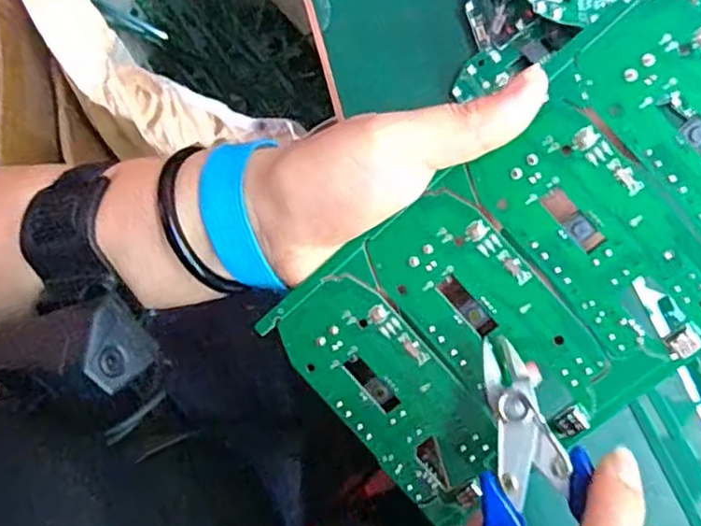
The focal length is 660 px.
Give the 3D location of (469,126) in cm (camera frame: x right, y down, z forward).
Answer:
(3.7, -4.3, 20.4)

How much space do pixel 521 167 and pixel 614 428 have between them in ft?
0.762

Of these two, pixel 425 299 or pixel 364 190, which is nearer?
pixel 364 190

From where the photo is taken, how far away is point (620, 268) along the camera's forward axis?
225 millimetres

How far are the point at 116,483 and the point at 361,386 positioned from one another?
184mm

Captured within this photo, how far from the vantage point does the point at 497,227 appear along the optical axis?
0.759ft

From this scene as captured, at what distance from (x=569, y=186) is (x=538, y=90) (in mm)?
37

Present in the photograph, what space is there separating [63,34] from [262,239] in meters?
0.428

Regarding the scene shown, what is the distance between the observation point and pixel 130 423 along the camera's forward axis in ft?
1.317

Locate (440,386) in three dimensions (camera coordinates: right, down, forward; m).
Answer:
(0.034, 0.045, 0.252)

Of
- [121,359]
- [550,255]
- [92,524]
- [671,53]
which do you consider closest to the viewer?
[671,53]

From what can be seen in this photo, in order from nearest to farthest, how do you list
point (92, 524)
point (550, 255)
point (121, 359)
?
1. point (550, 255)
2. point (121, 359)
3. point (92, 524)

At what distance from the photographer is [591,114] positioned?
0.214 metres

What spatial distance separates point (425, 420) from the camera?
25.7 cm

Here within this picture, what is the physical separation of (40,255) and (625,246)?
22.1cm

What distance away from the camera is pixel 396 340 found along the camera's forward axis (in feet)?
0.824

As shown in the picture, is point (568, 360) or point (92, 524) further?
point (92, 524)

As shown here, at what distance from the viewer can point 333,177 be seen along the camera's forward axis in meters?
0.217

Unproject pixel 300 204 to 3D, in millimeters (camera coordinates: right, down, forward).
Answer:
(-17, -20, 224)

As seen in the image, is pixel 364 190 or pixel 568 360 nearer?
pixel 364 190

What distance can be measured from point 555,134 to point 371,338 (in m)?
0.100

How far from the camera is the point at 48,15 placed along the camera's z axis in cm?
56.9

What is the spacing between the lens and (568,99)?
0.700 ft
